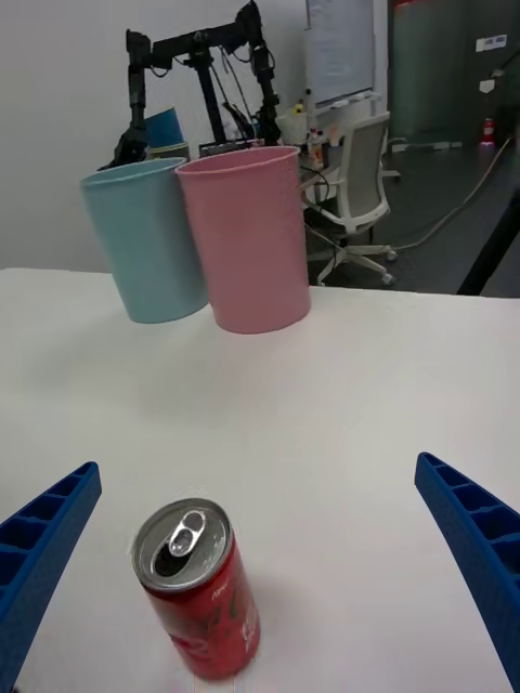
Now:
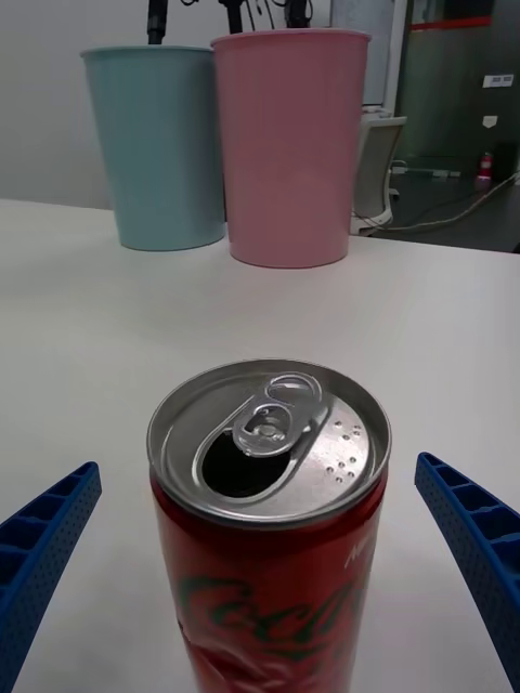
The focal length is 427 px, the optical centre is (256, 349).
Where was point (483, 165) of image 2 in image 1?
[485, 131]
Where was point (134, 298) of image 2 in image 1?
[140, 377]
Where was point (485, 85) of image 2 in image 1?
[478, 48]
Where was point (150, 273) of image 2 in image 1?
[151, 348]
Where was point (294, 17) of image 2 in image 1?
[259, 70]
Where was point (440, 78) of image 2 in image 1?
[430, 49]
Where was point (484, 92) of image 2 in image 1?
[478, 56]
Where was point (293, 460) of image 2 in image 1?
[191, 555]
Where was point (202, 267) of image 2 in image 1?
[191, 338]
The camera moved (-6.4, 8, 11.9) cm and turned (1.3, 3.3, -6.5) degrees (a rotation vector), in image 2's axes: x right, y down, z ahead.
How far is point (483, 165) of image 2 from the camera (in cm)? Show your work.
In image 1: (485, 131)
Lens distortion: small
With the camera's turn undone = (485, 131) rotated by (-1.3, -3.3, 6.5) degrees = (474, 174)
Disparity in x = 474 - 483 = -9 px, too small to triangulate
Depth: about 585.0 cm
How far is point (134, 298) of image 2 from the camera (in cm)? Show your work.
In image 1: (140, 377)
Lens distortion: small
With the camera's turn undone = (140, 377) rotated by (-1.3, -3.3, 6.5) degrees = (110, 372)
Disparity in y = 372 - 298 = 74 px
Pixels from centre = 372 - 349 = 23 px
Depth = (focal length * move down - pixels from centre * move ahead) / disparity = (427 * 8 - 23 * 11.9) / 74 = (3416 - 273.7) / 74 = 3142.3 / 74 = 42.5 cm
